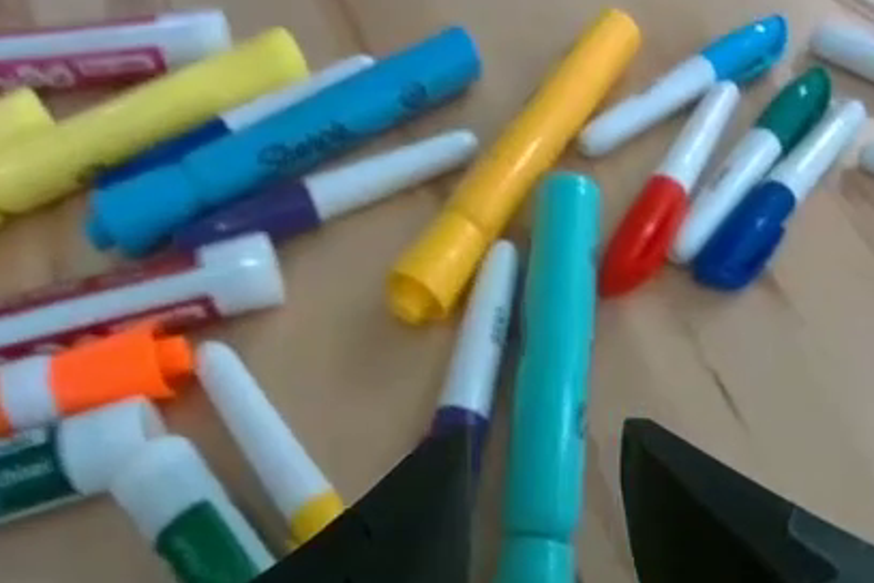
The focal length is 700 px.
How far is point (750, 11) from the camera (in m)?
0.245
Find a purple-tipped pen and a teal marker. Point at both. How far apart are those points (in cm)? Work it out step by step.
Purple-tipped pen: at (476, 341), depth: about 16.9 cm
Teal marker: at (540, 421), depth: about 15.5 cm
Difference in the image plane: about 2.3 cm
Depth difference = 16.9 - 15.5 = 1.4 cm
Straight-line distance = sqrt(difference in the image plane^2 + depth difference^2) = sqrt(2.3^2 + 1.4^2) = 2.7 cm
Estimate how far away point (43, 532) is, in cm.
15.4
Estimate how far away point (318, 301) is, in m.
0.184
